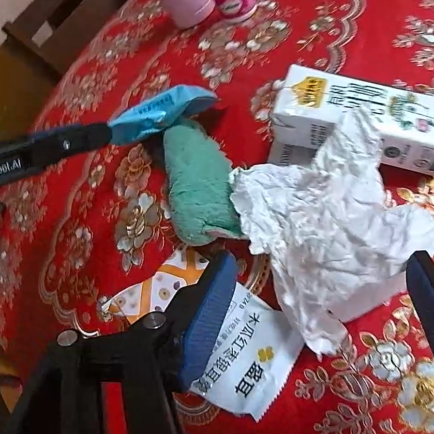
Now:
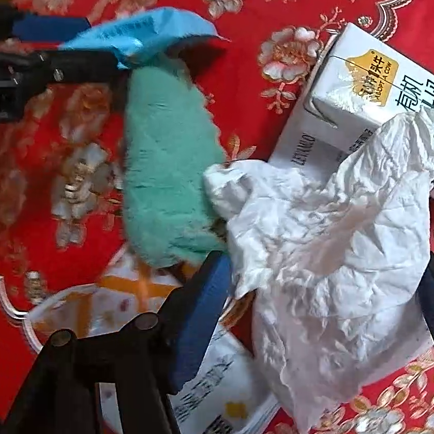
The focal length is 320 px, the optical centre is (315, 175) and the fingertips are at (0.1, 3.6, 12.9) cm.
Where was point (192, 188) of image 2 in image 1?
[215, 189]
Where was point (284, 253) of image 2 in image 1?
[290, 222]
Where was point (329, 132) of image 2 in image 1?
[295, 135]
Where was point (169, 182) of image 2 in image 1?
[199, 186]
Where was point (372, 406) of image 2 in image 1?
[379, 341]
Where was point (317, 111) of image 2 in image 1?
[281, 122]
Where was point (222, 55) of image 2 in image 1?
[225, 113]
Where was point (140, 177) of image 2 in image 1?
[179, 187]
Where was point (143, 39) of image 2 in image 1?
[166, 109]
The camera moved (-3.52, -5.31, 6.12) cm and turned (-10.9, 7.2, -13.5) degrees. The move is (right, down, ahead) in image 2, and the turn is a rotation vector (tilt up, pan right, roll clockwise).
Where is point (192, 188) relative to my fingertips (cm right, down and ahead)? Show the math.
In image 1: (215, 189)
Lens distortion: small
Corrected for the turn = (215, 189) rotated by (10.9, -7.2, 13.5) degrees = (174, 97)
Parallax in y = 97 - 188 = -91 px
Pixels from centre = 97 - 175 = -78 px
Depth = (focal length * move down - pixels from centre * move ahead) / parallax = (320 * (-5.31) - (-78) * 6.12) / (-91) = (-1699.2 - (-477.36)) / (-91) = -1221.84 / (-91) = 13.4 cm
Right of the camera ≈ -5.4 cm
Down from the camera ≈ 0.5 cm
From the fingertips = (right, down, depth) - fingertips = (-5.4, 0.5, 13.4) - (0.1, 3.6, 12.9) = (-5.5, -3.1, 0.5) cm
Between the fingers? no
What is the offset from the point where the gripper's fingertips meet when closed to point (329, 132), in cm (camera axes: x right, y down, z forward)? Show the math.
In image 1: (295, 135)
Lens distortion: small
Corrected for the turn = (295, 135) rotated by (10.9, -7.2, 13.5) degrees = (271, 62)
Parallax in y = 62 - 132 = -70 px
Pixels from centre = 62 - 175 = -113 px
Depth = (focal length * move down - pixels from centre * move ahead) / parallax = (320 * (-5.31) - (-113) * 6.12) / (-70) = (-1699.2 - (-691.56)) / (-70) = -1007.64 / (-70) = 14.4 cm
Right of the camera = (x - centre x) * depth / focal length = (329 - 315) * 14.4 / 320 = 0.6 cm
Down from the camera = (y - centre y) * depth / focal length = (132 - 175) * 14.4 / 320 = -1.9 cm
From the fingertips = (right, down, depth) - fingertips = (0.6, -1.9, 14.4) - (0.1, 3.6, 12.9) = (0.5, -5.5, 1.5) cm
Between the fingers? no
